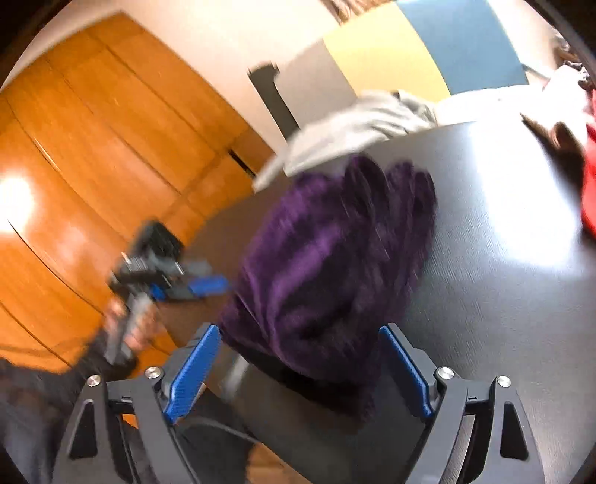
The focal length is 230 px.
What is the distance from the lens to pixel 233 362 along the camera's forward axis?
294mm

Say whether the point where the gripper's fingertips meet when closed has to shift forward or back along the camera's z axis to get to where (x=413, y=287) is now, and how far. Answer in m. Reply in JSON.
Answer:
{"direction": "forward", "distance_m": 0.071}

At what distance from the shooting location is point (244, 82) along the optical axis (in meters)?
1.14

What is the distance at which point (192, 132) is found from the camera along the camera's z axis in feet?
3.91

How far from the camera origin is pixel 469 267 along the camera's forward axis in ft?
0.56

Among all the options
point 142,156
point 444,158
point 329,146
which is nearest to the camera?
point 444,158

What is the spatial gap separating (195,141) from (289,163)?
2.514ft

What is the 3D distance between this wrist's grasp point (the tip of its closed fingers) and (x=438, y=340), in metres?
0.12

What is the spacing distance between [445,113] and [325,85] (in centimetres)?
55.8

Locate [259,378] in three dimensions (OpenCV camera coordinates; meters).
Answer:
(-0.045, 0.139, 0.248)

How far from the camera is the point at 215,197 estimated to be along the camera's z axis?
131.3 centimetres

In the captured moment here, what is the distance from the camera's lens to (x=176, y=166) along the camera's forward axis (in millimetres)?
1147

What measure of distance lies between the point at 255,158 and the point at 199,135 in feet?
1.44

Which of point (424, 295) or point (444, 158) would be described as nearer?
point (424, 295)

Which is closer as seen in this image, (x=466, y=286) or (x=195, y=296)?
(x=466, y=286)

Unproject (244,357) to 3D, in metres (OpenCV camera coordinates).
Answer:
(-0.072, 0.129, 0.288)

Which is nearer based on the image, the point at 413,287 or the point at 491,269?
the point at 491,269

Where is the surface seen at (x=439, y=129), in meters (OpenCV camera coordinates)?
(0.266, -0.248, 0.321)

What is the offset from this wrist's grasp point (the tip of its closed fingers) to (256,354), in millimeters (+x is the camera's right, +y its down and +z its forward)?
(-55, 83, 148)

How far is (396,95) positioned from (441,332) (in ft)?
2.95

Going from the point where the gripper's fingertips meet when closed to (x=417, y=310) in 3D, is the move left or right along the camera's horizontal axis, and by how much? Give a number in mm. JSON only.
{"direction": "right", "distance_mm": 105}

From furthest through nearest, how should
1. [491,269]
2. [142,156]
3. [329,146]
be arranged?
[142,156] > [329,146] > [491,269]

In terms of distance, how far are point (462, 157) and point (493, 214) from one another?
0.13 meters

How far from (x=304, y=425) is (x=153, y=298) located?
261 mm

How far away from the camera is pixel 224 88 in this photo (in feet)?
4.00

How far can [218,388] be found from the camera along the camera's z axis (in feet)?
0.92

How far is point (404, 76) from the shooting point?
1.934 feet
